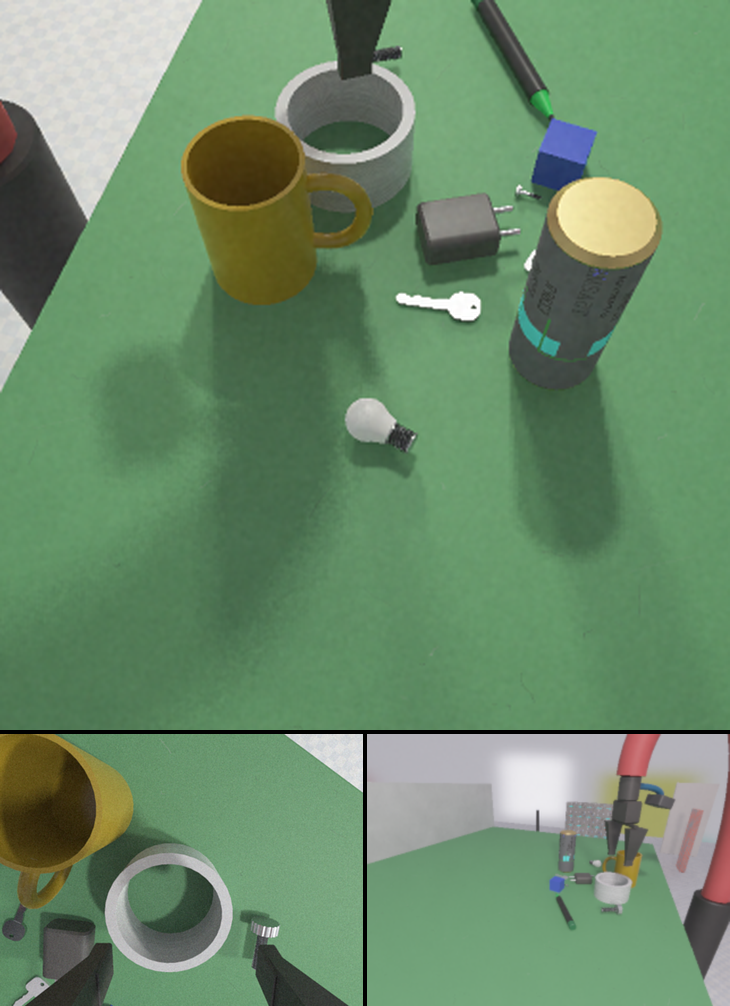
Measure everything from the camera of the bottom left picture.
### From the camera, how far is the plug located at <66, 946>? (Unit: centimetres) Roughly is fine. Answer in a sentence.
In this image, the depth of the plug located at <66, 946> is roughly 22 centimetres.

### How far is the mug located at <55, 810> from the plug located at <66, 946>? (Unit: centimetres) Roughly is fine. Answer in a sentence.
From the mug located at <55, 810> to the plug located at <66, 946> it is 11 centimetres.

### How far away does the surface at <53, 934> sit from the point where this was shot? (Unit: centimetres) Roughly is fine. Answer in a sentence.
Measured from the camera, the surface at <53, 934> is 22 centimetres away.

### Is it the surface at <132, 948> or the key located at <15, 926> that's closer to the camera? Answer in a sentence.
Of the surface at <132, 948> and the key located at <15, 926>, the camera is closer to the surface at <132, 948>.

### Please tell me the depth of the surface at <59, 964> as seen from the camera. (Unit: centimetres) Roughly is fine. Answer in a sentence.
The camera sees the surface at <59, 964> at a depth of 23 centimetres.

### How far is the mug located at <55, 810> from me, looking through this camera? (Unit: centimetres) Roughly is fine. Answer in a sentence.
The mug located at <55, 810> is at a depth of 22 centimetres.

### Which is the far one, the surface at <73, 820> or the surface at <252, 970>? Answer in a sentence.
Comparing the surface at <252, 970> and the surface at <73, 820>, the more distant object is the surface at <252, 970>.

